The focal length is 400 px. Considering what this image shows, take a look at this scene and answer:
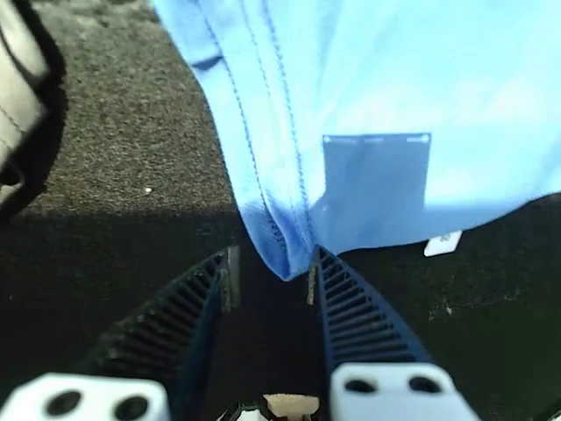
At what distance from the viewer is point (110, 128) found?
145 millimetres

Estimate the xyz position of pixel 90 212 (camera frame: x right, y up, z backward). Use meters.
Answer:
(-0.073, -0.003, -0.163)

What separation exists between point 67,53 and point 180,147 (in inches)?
1.86

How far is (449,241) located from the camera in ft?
0.566

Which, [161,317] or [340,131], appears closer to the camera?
[161,317]

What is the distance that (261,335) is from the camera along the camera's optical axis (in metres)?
0.197

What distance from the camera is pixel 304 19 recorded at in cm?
12.2

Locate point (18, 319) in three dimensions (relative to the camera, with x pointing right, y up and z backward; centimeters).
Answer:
(-12.0, -5.5, -19.0)

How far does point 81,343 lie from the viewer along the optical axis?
0.198 meters

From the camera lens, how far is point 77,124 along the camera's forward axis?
14.4 centimetres

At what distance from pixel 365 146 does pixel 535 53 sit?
0.064 meters

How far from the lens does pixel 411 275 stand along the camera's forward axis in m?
0.182

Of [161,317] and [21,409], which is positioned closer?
[21,409]

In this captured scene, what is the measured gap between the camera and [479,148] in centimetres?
14.5

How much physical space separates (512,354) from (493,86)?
0.480 feet

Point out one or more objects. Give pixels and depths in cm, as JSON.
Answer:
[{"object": "shirt", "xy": [378, 87], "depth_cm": 13.3}]

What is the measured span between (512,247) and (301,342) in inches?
4.18

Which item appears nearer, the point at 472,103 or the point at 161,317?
the point at 161,317
